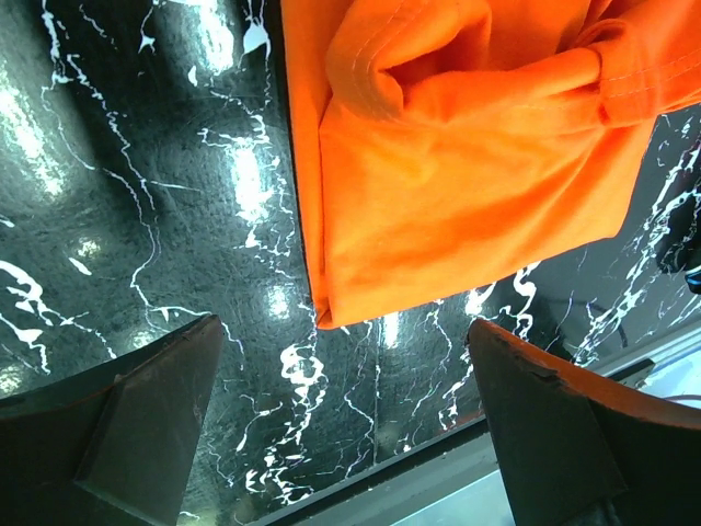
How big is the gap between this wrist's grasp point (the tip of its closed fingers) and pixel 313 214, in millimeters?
57

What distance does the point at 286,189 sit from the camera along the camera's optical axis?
0.596 ft

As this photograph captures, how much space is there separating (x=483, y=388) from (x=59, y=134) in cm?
15.8

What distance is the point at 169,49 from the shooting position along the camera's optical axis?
135mm

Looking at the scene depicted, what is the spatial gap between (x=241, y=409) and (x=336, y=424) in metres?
0.086

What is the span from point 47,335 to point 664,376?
0.728 m

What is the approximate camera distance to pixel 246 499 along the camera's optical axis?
330 millimetres

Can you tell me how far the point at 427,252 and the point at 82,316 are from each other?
15.7 cm

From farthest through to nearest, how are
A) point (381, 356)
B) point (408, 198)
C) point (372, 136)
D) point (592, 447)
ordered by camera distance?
1. point (381, 356)
2. point (408, 198)
3. point (372, 136)
4. point (592, 447)

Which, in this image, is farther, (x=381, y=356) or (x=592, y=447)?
(x=381, y=356)

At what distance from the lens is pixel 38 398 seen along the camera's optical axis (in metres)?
0.075

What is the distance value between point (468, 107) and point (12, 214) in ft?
0.510

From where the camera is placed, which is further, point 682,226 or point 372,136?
point 682,226

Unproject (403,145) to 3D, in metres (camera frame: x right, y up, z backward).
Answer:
(0.021, 0.050, -0.174)

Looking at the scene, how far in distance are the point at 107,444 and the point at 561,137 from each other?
200 mm

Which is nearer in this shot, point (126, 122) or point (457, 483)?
point (126, 122)

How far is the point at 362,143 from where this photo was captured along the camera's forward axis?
16.8 centimetres

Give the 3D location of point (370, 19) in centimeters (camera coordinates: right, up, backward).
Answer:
(0.5, 6.9, -11.9)

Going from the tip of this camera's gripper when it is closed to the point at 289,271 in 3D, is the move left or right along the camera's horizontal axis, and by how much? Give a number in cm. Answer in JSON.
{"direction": "left", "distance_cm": 2.9}

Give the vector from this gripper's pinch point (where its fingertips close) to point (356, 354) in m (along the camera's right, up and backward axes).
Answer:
(0.005, -0.037, -0.124)

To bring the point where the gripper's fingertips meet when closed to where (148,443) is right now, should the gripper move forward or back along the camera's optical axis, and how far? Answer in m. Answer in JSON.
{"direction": "back", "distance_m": 0.054}

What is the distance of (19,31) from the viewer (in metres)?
0.118

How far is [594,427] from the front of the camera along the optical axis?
0.073 meters

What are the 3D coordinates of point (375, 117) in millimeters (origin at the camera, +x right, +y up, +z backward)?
(7, 44, -126)

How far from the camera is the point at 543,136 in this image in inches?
7.27

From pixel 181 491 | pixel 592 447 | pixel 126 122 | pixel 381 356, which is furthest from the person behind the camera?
pixel 381 356

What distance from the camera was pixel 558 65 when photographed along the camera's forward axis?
0.475ft
